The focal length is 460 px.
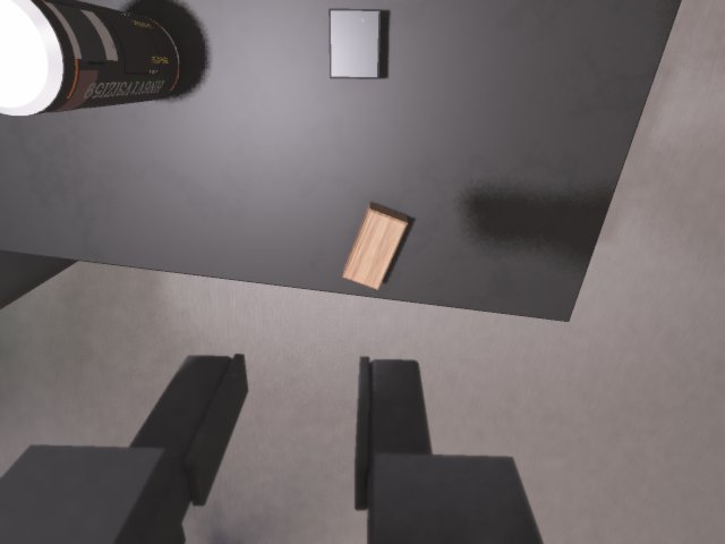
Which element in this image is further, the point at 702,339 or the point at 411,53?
the point at 702,339

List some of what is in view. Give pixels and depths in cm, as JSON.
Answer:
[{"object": "can", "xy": [80, 57], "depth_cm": 20.8}, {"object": "block", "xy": [374, 246], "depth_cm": 34.0}]

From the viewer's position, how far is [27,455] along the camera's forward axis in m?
0.069

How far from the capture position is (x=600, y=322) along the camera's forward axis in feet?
3.911

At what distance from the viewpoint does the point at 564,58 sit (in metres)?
0.305

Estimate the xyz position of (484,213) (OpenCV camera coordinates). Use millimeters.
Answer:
(94, -45, 350)

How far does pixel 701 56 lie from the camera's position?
93.8 centimetres

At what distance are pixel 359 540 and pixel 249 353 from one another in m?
0.809

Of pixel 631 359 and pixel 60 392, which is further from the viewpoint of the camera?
pixel 60 392

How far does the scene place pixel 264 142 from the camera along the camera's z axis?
33.4 cm

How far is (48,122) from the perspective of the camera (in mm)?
334

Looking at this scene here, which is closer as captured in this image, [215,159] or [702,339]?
[215,159]

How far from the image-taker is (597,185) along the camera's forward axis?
33.8 centimetres

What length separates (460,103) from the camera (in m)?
0.319

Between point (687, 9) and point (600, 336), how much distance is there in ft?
2.478

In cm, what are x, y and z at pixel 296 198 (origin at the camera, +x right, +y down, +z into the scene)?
(-5.1, -5.6, 35.0)

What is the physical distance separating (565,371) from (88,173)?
4.071 ft

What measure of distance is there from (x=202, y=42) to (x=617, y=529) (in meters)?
1.820
